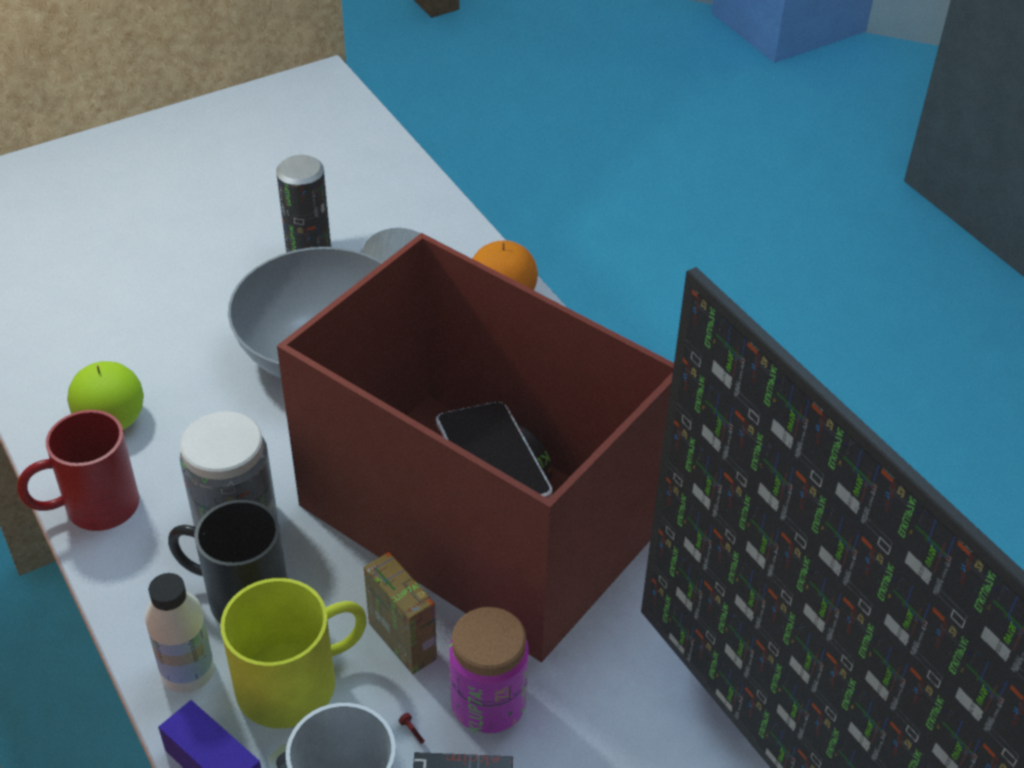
the mug near (232, 543) vs the can near (303, 202) nearer: mug
the box near (401, 612) camera distance (feet): 4.1
est. distance the can near (303, 202) to the mug near (232, 543) (feet): 1.4
camera range to the bolt near (407, 722) (feet): 4.1
depth to pixel (895, 697) (feet): 2.9
